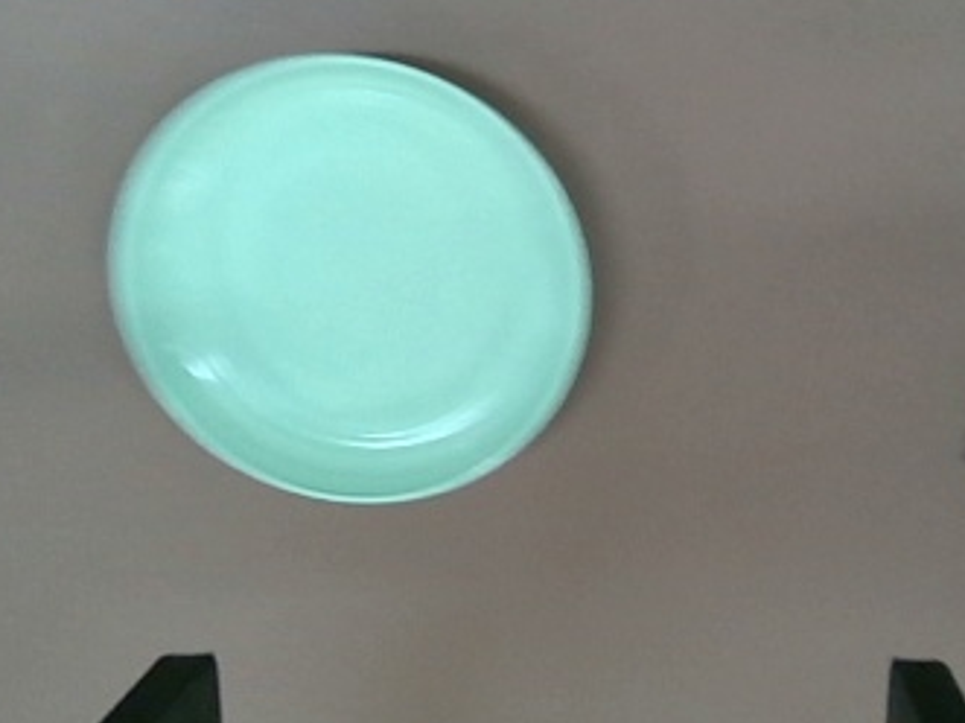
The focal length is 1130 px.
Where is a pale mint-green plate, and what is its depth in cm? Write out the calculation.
Pixel: (354, 260)
Edges: (112, 279), (587, 279)
Apparent span = 587 − 112 = 475 px
True span ≈ 20.1 cm
Distance from the camera = focal length × true span / apparent span = 1130 × 20.1 / 475 = 47.8 cm
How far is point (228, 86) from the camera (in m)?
0.451
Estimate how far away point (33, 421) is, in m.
0.527
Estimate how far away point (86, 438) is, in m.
0.530
